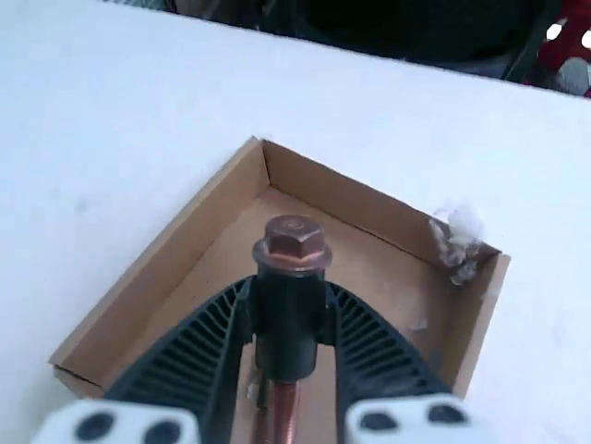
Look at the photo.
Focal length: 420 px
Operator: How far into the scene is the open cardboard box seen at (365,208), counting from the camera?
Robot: About 23.7 cm
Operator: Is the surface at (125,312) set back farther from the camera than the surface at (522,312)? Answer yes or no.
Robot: No
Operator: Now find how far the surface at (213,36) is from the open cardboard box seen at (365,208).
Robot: About 22.8 cm
